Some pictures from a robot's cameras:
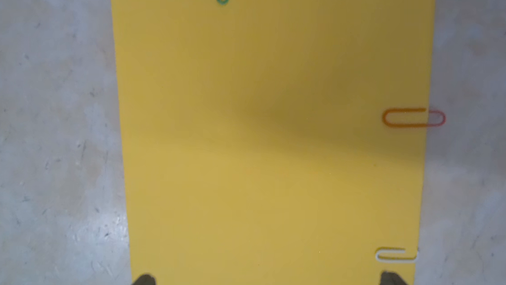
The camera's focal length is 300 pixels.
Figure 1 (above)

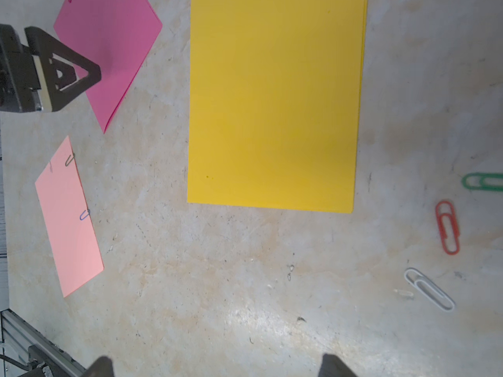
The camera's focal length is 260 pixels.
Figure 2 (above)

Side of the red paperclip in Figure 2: right.
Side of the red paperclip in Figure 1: right.
